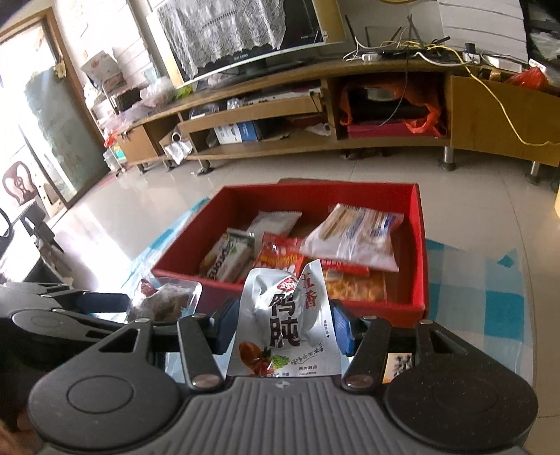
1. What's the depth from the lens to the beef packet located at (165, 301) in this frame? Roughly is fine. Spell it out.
nineteen centimetres
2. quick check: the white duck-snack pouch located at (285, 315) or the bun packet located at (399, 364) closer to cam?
the white duck-snack pouch
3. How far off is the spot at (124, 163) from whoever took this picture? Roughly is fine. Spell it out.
one hundred ninety-three centimetres
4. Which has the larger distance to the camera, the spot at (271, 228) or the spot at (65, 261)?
the spot at (65, 261)
